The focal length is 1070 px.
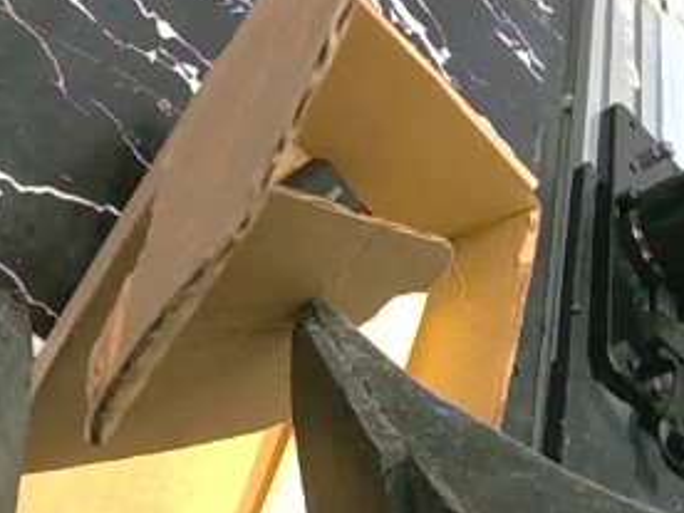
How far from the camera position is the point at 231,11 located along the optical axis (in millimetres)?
375

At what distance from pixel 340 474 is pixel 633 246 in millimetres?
434

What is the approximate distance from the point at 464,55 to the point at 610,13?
0.221 m

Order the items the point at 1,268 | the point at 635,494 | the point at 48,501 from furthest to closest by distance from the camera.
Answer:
the point at 635,494, the point at 1,268, the point at 48,501

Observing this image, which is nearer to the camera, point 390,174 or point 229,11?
point 390,174

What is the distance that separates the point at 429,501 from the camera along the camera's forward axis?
0.263 ft

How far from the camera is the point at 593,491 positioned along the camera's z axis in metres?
0.086

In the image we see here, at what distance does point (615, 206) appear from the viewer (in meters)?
0.529

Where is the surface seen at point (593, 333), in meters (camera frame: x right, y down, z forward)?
(0.103, 0.031, 0.471)

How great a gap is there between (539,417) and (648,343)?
3.63 inches

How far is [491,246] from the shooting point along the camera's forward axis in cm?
33.5

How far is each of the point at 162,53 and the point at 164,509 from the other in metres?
0.151

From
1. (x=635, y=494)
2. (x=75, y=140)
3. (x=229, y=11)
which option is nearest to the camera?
(x=75, y=140)

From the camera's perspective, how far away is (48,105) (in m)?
0.286

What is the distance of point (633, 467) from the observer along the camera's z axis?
0.450 m

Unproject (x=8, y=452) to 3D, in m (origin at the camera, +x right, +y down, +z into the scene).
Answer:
(-0.039, 0.023, 0.124)

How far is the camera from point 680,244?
51.2cm

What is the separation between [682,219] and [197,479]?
31.8 cm

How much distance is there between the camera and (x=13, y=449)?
4.99 inches

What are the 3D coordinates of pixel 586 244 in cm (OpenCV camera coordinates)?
(10.7, -0.6, 50.2)

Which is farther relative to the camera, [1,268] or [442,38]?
[442,38]

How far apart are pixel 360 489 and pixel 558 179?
0.444 metres

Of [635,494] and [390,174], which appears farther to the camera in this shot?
[635,494]
